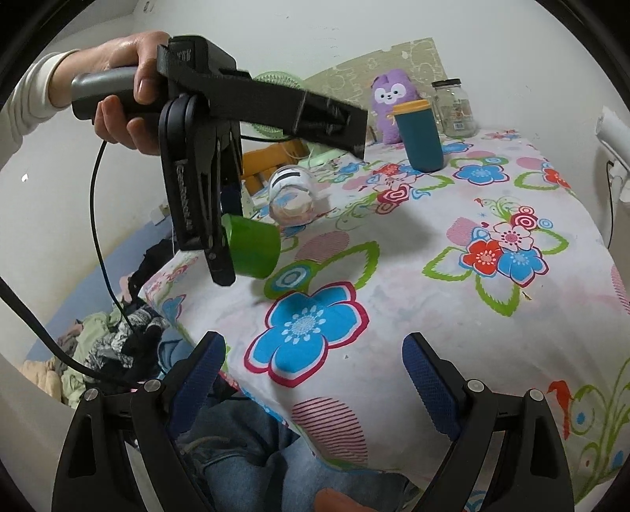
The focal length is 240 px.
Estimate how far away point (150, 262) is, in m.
1.124
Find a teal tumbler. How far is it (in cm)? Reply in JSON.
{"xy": [414, 116], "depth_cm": 26.4}
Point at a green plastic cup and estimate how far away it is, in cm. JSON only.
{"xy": [252, 240], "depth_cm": 18.8}
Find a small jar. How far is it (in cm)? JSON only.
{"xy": [451, 98], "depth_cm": 36.7}
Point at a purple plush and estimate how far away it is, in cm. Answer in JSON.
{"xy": [392, 88], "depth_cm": 48.1}
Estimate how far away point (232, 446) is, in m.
0.264
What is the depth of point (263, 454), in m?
0.264
